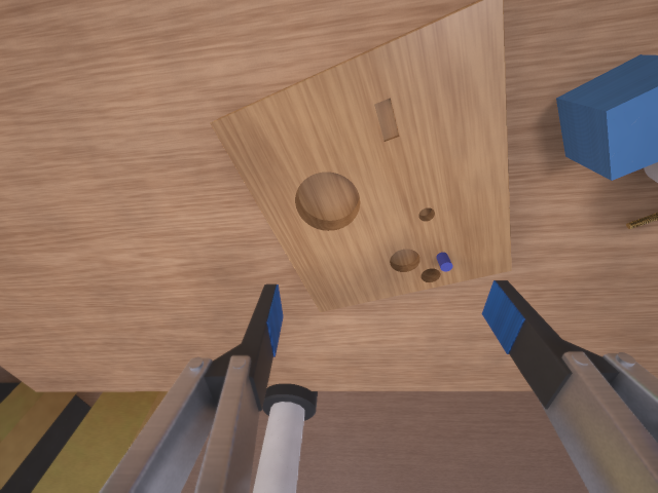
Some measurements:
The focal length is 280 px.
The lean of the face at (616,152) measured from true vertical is 90 deg.
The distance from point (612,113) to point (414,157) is 10.9 cm.
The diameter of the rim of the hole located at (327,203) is 5.4 cm.
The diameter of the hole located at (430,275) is 1.8 cm.
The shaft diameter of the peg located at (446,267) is 1.0 cm.
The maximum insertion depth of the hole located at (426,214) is 1.0 cm.
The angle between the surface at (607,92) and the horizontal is 90 deg.
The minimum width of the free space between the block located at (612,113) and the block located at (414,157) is 4.0 cm.
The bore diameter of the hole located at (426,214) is 1.3 cm.
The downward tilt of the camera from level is 54 deg.
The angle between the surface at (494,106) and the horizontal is 0 deg.
